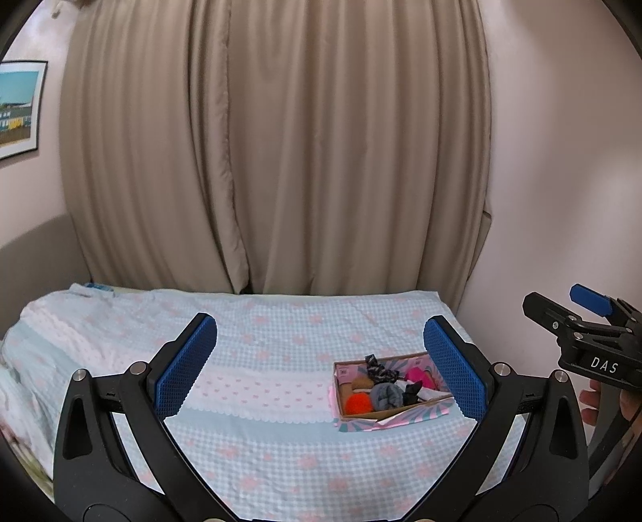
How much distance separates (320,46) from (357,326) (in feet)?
3.34

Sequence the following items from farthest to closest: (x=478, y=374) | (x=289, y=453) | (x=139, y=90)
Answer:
(x=139, y=90)
(x=289, y=453)
(x=478, y=374)

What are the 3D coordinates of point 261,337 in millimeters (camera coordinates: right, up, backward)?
(-213, -313, -829)

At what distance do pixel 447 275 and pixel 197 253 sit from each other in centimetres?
113.8

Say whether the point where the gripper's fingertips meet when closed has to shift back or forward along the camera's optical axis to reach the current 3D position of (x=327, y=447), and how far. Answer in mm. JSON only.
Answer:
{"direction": "forward", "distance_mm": 339}

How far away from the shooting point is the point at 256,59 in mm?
675

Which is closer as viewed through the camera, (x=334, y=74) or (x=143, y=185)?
(x=334, y=74)

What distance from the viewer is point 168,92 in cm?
67.4

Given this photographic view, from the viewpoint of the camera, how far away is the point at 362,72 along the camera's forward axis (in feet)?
2.23

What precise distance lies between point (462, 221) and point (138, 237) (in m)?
1.45

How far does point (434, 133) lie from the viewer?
0.76 metres

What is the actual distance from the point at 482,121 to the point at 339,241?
30.24 inches

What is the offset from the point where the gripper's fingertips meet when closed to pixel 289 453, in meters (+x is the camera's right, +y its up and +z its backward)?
(-0.078, -0.461, -0.317)

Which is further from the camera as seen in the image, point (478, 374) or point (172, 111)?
point (172, 111)

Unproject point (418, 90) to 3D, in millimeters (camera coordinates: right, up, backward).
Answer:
(340, 556, -691)

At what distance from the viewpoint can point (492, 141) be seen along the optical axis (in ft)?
2.43

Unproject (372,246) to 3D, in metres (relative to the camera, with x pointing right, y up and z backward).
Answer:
(0.210, 0.015, -0.999)

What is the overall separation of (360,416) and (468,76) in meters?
1.12

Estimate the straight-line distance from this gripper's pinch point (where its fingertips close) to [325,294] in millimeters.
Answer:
984

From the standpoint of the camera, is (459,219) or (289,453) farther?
(459,219)

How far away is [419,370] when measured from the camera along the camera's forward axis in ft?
2.04

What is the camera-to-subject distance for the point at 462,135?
740mm

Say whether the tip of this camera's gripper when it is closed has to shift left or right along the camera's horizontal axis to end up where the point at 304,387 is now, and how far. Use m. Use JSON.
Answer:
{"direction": "left", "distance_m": 0.049}

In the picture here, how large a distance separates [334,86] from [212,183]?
55.3 cm

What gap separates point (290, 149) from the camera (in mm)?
806

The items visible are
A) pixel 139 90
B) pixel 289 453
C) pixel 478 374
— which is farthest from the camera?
pixel 139 90

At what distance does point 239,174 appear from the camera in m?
0.87
